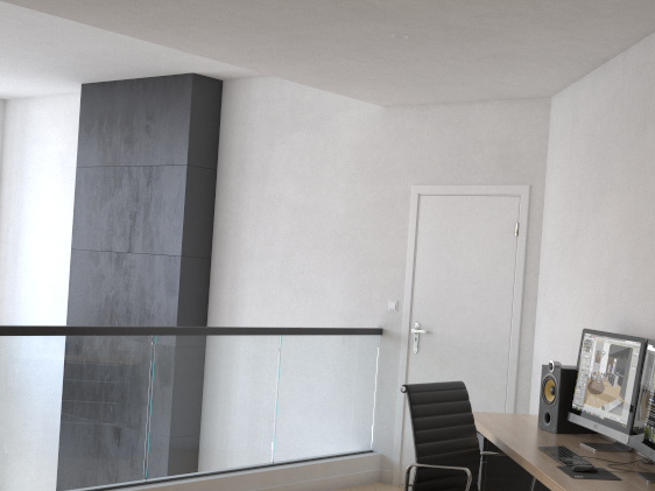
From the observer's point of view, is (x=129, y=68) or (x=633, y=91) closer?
(x=633, y=91)

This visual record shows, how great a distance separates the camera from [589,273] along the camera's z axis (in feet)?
18.1

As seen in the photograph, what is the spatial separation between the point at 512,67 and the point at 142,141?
4018 millimetres

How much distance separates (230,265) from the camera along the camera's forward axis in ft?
28.1

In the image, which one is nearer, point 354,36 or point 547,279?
point 354,36

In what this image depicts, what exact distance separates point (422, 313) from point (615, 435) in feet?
9.46

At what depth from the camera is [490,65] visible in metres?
5.84

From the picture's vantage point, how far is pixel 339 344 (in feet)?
23.4

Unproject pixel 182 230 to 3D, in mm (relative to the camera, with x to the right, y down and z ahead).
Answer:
(-1159, -118, 8490)

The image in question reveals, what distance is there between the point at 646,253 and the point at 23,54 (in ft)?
18.1

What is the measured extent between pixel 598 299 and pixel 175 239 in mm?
4189

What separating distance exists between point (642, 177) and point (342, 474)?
3.27m

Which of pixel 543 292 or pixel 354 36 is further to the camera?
pixel 543 292

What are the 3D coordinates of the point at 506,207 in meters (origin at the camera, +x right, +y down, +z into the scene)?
(1.19, -0.26, 6.79)

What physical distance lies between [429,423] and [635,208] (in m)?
1.43

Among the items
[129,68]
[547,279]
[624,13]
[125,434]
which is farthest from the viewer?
[129,68]

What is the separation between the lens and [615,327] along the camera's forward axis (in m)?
4.98

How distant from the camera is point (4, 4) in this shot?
674cm

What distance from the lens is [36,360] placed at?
5.42m

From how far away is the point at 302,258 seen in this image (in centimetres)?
802

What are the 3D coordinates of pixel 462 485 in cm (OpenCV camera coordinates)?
(63, 113, 478)

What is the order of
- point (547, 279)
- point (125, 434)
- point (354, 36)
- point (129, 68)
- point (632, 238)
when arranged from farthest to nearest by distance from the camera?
point (129, 68), point (547, 279), point (125, 434), point (354, 36), point (632, 238)

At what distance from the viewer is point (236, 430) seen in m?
6.44
